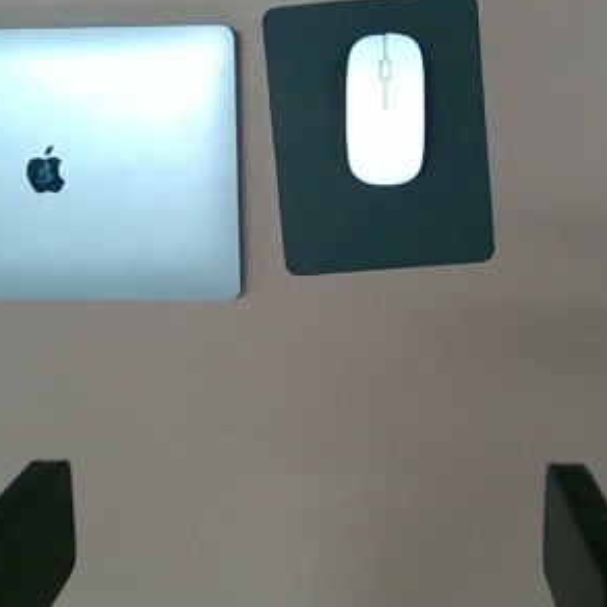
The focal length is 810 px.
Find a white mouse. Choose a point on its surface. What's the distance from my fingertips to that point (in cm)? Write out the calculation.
Where the fingertips would meet: at (308, 505), depth ≈ 16.4 cm
White mouse: at (386, 69), depth ≈ 60.0 cm
Ahead = object depth - fingertip depth = 60.0 - 16.4 = 43.6 cm
Right of the fingertips ≈ 3.1 cm
Down from the fingertips ≈ -16.1 cm
Straight-line distance = √(ahead² + right² + down²) = √(43.6² + 3.1² + (-16.1)²) = 46.6 cm
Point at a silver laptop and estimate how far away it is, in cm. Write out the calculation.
Position in the image: (36, 162)
Edge pixels: (42, 30), (46, 297)
Apparent span = √((46 - 42)² + (297 - 30)²) = 267 px
True span ≈ 21.0 cm
Depth = focal length · true span / apparent span = 810 · 21.0 / 267 = 63.7 cm
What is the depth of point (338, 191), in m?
0.63
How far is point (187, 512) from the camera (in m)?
0.66
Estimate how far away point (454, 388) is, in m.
0.64
